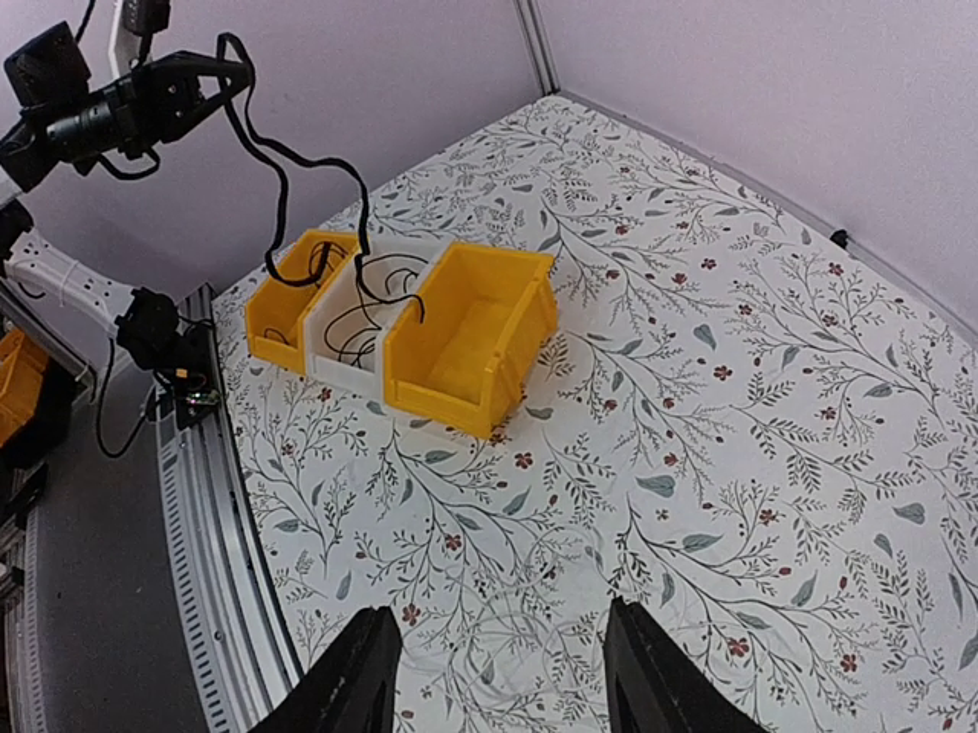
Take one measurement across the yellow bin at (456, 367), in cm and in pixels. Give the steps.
Real span ≈ 18.0 cm
Edge pixels: (430, 417), (511, 251)
Span in the image = √((511 − 430)² + (417 − 251)²) = 185 px
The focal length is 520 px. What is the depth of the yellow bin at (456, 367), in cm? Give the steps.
Depth = focal length × real span ÷ span in the image = 520 × 18.0 ÷ 185 = 50.6 cm
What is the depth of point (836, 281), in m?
0.464
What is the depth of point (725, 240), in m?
0.541
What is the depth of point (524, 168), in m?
0.729
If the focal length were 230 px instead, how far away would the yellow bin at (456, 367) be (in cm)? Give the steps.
Depth = focal length × real span ÷ span in the image = 230 × 18.0 ÷ 185 = 22.4 cm
